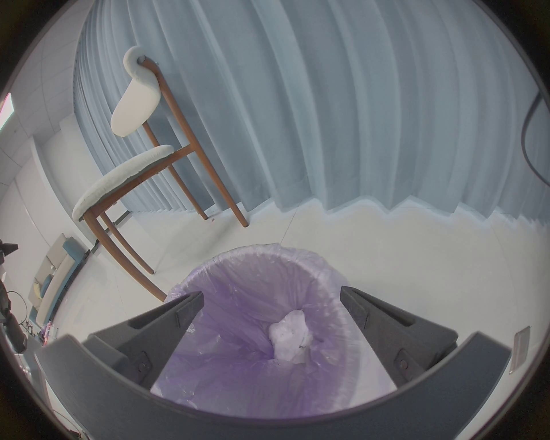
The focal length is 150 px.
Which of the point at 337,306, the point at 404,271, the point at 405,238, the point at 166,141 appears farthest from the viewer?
the point at 166,141

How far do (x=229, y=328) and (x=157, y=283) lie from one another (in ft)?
2.007

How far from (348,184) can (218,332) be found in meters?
0.526

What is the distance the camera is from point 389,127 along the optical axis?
0.912ft

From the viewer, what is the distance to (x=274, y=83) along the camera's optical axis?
35.2cm

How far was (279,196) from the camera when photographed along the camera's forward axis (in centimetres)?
57.4

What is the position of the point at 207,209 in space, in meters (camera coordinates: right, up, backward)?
(-0.420, 0.069, -0.881)

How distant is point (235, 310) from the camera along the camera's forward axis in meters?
0.198

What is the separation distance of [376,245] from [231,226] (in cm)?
59.1

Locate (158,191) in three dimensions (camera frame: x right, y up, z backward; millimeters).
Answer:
(-961, 238, -1024)

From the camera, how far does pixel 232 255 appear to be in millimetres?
193

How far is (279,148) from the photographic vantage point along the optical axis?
46.9 cm

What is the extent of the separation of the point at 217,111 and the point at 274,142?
254 millimetres

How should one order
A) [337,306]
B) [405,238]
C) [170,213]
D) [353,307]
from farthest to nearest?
1. [170,213]
2. [405,238]
3. [337,306]
4. [353,307]

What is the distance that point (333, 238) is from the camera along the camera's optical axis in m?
0.444

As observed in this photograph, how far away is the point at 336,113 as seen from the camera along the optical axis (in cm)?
32.5

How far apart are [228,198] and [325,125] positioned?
42.1cm

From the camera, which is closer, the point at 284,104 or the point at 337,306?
the point at 337,306

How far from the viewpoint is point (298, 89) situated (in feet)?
0.972

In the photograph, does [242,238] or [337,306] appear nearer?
[337,306]

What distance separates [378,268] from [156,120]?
104.1 centimetres

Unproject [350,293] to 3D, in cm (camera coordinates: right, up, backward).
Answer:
(4.9, -4.7, -8.2)
